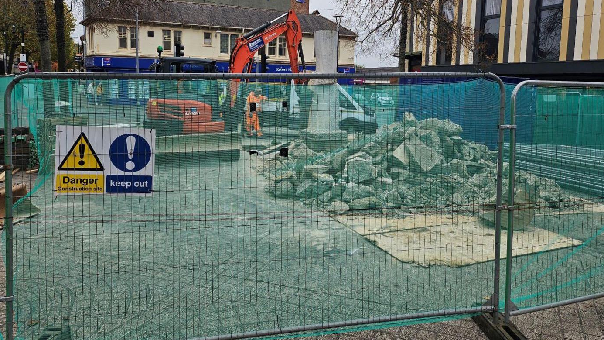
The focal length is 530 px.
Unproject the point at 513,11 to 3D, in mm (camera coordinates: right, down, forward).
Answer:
(8865, -6632, 22206)

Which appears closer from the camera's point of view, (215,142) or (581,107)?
(215,142)

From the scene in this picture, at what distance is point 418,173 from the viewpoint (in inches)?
201

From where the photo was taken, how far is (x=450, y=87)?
16.7 feet

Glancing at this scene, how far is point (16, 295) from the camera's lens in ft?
15.3

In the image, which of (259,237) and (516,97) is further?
(259,237)

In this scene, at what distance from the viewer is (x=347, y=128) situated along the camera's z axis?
192 inches

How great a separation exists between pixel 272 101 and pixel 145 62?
55500mm

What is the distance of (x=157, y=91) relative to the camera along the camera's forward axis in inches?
156

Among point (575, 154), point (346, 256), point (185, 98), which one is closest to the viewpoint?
point (185, 98)

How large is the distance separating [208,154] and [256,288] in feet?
5.17

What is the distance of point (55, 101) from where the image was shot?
14.5 ft

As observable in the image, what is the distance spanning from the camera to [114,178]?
373cm

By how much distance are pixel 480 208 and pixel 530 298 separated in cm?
212

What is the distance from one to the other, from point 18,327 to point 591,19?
828 inches

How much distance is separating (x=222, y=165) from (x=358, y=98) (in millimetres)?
1554

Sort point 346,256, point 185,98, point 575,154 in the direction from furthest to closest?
point 346,256 > point 575,154 > point 185,98

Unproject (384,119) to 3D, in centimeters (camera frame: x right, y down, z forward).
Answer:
(83, -51, 538)

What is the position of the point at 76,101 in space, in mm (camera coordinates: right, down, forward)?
(-1641, -501, 3951)

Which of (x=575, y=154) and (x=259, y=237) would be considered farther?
(x=259, y=237)

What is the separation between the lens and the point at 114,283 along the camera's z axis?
533 centimetres

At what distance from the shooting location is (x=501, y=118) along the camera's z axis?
416 cm

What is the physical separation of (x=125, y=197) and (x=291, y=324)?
5.36 ft
